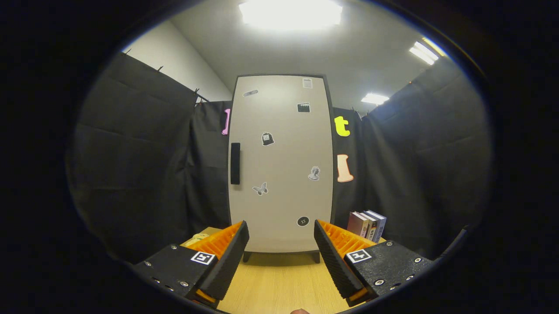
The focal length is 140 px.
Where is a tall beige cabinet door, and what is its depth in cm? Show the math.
Location: (279, 165)
Edge pixels: (228, 163), (333, 163)
Apparent size = 333 - 228 = 105 px
Real size ≈ 34.9 cm
Depth = focal length · real size / apparent size = 140 · 34.9 / 105 = 46.5 cm
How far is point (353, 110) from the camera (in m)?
1.526
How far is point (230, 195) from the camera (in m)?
0.442
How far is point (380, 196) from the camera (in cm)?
99.9
